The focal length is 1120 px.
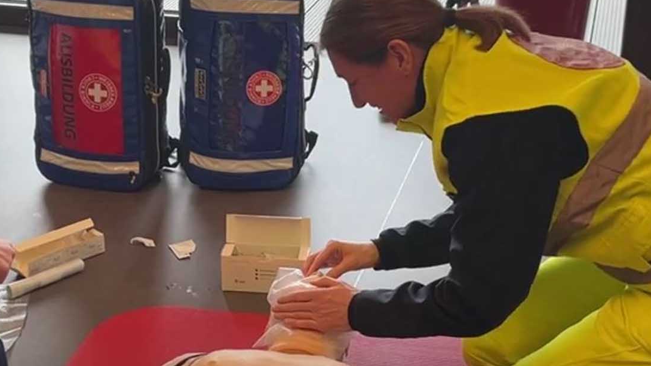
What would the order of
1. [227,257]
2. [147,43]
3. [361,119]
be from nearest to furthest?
[227,257] < [147,43] < [361,119]

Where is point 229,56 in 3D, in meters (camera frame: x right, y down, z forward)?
(-0.24, -0.32, 2.83)

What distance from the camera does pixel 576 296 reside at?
2.07 m

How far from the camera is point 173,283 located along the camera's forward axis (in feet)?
8.13

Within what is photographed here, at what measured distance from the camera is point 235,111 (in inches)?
113

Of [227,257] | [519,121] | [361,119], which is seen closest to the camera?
[519,121]

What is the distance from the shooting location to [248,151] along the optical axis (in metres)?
2.91

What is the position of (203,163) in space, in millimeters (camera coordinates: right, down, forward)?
(-322, -50, 2938)

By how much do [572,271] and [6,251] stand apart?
1022 mm

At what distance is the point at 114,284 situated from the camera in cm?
247

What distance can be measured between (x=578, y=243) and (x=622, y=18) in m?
2.36

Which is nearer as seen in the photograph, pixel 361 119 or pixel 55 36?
pixel 55 36

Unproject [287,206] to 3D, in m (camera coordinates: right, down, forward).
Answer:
(-0.10, 0.06, 2.84)

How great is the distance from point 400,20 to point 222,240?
117 cm

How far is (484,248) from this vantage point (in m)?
1.65

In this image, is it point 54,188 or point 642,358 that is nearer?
point 642,358

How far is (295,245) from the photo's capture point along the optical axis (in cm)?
248

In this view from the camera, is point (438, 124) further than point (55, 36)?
No

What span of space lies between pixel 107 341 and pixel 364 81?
88 centimetres

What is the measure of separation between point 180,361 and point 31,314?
645 millimetres

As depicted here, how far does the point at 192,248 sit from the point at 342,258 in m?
0.72

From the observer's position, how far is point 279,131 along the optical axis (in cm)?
291

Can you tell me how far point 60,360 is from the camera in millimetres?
2185
